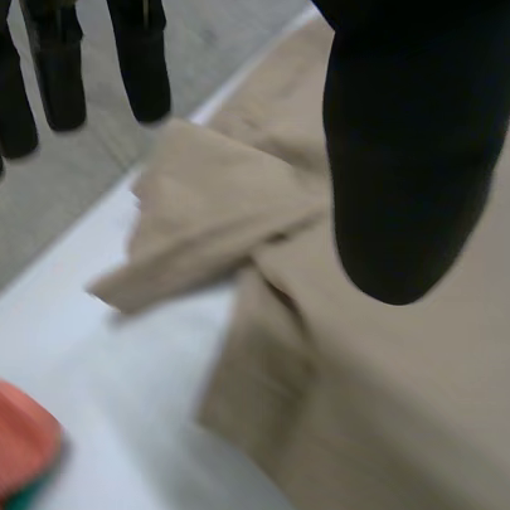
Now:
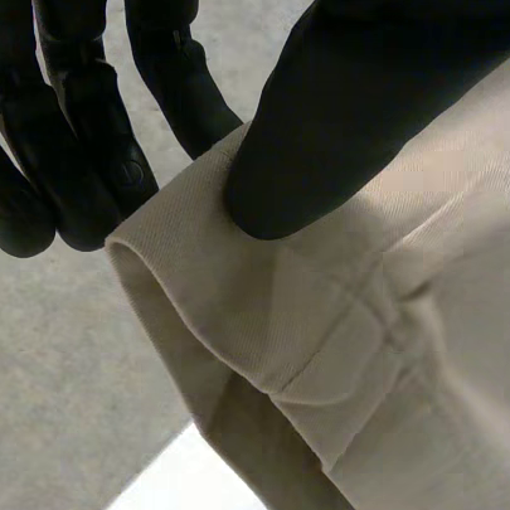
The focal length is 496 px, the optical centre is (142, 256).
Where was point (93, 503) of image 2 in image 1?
out of view
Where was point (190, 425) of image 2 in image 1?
[59, 241]
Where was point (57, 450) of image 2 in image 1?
out of view
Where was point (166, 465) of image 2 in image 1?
[29, 279]
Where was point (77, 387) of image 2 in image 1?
out of view
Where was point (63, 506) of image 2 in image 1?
out of view
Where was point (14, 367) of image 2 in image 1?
out of view
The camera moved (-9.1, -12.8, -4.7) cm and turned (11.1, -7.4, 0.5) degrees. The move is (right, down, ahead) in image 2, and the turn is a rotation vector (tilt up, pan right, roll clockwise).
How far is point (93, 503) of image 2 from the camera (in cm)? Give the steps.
Same point in image 1: out of view, so can't triangulate
Depth by eye ≈ 66.3 cm
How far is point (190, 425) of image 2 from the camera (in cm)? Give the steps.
Same point in image 1: (59, 241)
Lens distortion: small
Without the rotation = (59, 241) rotated by (-11.1, 7.4, -0.5) degrees = (124, 338)
Disparity in y = 338 − 425 = -87 px
Pixels from centre = 338 − 256 = 82 px
Depth = (focal length × move down − pixels from centre × move ahead) ÷ disparity = (496 × (-12.8) − 82 × (-4.7)) ÷ (-87) = (-6348.8 − (-385.4)) ÷ (-87) = -5963.4 ÷ (-87) = 68.5 cm
